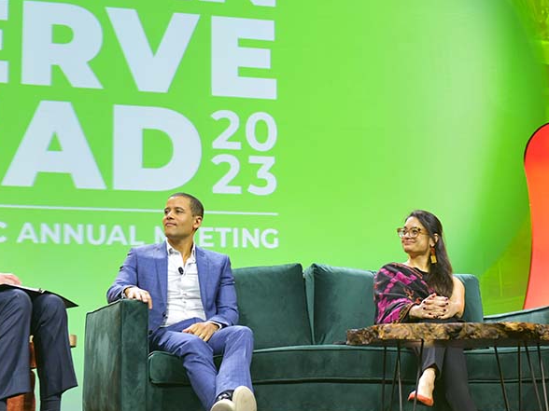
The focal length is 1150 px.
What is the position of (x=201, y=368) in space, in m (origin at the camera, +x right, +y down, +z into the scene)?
(-0.25, 0.57, 3.98)

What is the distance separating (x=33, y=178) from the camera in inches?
206

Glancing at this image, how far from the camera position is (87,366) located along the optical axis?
14.8 ft

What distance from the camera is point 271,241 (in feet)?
18.1

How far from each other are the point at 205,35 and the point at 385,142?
1049mm

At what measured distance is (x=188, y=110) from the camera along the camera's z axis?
5498 millimetres

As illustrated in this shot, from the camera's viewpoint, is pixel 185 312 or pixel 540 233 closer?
pixel 185 312

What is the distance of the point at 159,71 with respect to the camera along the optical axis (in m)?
5.49

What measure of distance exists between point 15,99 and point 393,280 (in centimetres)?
199

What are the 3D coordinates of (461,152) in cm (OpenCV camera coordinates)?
(97, -28, 591)

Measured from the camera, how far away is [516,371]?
4536mm

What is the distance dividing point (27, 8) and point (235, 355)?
222cm

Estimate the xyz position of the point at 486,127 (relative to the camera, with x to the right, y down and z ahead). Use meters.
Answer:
(1.11, -0.41, 5.97)

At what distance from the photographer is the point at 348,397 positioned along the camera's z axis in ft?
14.2

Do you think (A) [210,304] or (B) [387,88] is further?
(B) [387,88]

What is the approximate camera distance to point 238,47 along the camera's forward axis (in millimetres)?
5642

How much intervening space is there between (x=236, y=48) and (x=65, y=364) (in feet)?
7.48

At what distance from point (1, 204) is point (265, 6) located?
164 cm

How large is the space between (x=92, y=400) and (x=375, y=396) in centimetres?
107

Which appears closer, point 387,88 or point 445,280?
point 445,280

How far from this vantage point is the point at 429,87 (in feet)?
19.4
